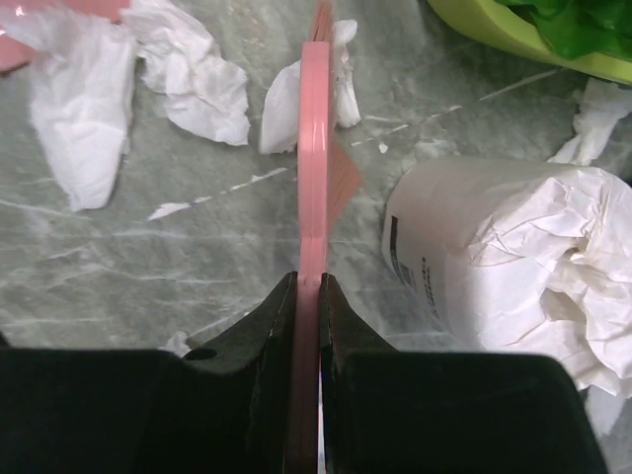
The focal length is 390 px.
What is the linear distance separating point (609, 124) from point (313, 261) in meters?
0.27

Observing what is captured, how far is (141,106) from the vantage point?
0.21 meters

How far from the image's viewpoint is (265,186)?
241mm

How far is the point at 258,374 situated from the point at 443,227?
15.1 cm

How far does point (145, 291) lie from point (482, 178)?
0.671ft

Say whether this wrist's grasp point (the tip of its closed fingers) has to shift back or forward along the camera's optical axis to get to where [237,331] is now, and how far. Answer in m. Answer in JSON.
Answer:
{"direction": "back", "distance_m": 0.060}

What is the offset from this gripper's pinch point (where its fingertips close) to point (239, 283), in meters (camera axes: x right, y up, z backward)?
(-0.049, -0.013, -0.104)

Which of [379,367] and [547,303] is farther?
[547,303]

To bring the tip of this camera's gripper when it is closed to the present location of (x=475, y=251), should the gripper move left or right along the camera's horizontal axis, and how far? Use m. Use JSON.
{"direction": "right", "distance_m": 0.071}

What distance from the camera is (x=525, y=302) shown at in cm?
17.3

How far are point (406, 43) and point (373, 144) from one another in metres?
0.06

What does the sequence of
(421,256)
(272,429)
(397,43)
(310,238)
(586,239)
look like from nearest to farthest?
(272,429)
(310,238)
(586,239)
(421,256)
(397,43)

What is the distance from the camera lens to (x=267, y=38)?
0.22m

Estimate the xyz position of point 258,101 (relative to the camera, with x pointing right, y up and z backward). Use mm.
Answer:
(-38, 78, -227)

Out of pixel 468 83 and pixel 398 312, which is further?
pixel 398 312

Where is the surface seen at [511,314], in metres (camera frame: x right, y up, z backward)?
(0.084, -0.036, -0.172)

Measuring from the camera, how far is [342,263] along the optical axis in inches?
10.56

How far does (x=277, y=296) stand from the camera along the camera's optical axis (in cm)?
11.5

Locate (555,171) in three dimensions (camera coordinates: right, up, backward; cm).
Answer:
(9.9, 2.7, -16.4)

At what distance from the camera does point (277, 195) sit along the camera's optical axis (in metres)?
0.24

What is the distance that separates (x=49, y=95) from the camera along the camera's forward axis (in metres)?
0.19

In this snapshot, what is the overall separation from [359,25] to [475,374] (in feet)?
0.79

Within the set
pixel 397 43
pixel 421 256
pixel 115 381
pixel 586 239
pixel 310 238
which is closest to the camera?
pixel 115 381

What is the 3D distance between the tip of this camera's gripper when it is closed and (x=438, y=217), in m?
0.09

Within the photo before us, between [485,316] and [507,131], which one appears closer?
[485,316]

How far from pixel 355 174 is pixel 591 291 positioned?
0.470 feet

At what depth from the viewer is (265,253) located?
0.25m
